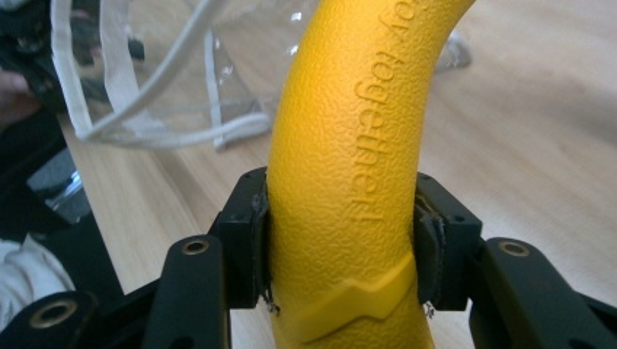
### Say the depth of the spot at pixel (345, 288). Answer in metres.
~0.072 metres.

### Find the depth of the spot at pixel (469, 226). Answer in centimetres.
~7.1 centimetres.

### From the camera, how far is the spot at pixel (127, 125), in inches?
~8.2 inches.

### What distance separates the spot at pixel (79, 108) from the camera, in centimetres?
~20.1 centimetres.

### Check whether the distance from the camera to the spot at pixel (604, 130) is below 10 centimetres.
No.

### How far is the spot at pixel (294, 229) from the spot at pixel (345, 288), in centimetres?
~1.8 centimetres.

